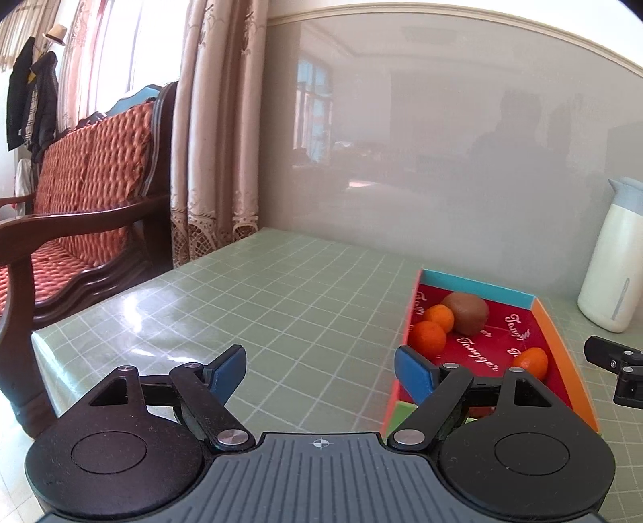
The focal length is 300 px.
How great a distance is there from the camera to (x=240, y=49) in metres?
0.522

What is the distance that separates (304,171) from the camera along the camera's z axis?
653 millimetres

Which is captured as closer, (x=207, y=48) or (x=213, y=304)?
(x=213, y=304)

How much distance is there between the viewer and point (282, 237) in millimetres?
624

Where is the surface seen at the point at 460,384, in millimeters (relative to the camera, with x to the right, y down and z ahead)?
(44, 33, 84)

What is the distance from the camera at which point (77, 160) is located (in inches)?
34.21

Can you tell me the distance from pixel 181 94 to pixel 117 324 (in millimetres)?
524

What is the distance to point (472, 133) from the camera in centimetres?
47.3

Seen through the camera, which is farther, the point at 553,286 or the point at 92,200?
the point at 92,200

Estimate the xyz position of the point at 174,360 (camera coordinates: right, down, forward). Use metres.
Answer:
(-0.139, 0.078, 0.255)

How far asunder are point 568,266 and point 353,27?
0.676 metres

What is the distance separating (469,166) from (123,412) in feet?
1.988

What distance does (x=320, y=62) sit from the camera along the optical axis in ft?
1.788

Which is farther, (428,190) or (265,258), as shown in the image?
(428,190)

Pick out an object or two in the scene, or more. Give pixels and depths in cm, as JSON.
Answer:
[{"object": "kiwi", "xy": [468, 312], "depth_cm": 31.8}, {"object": "table", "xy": [261, 306], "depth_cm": 36.4}, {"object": "box", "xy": [557, 351], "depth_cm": 22.8}, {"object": "curtain", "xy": [209, 141], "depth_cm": 57.3}]

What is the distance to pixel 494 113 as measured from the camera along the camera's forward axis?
1.437ft

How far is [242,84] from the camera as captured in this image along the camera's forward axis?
0.551 metres

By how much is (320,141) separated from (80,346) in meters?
0.587
